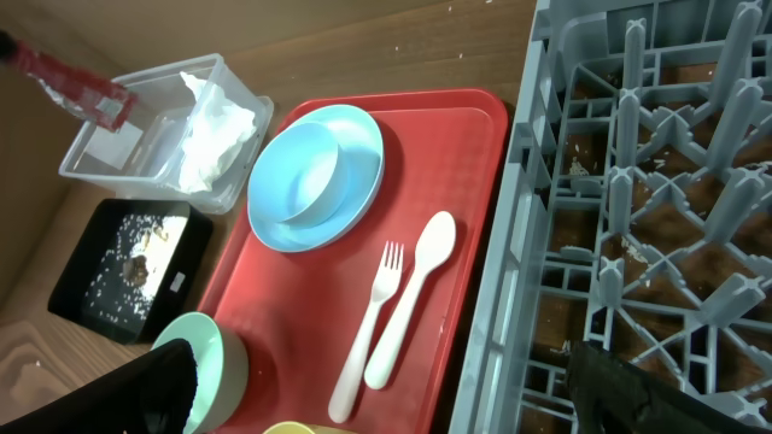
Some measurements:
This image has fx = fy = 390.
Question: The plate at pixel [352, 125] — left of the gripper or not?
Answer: yep

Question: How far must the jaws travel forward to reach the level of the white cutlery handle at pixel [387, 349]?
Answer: 0.174 m

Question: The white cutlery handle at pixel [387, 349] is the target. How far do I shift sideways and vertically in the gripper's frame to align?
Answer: 0.004 m right, 0.160 m down

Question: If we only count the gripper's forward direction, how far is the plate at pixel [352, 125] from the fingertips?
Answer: 0.377 m

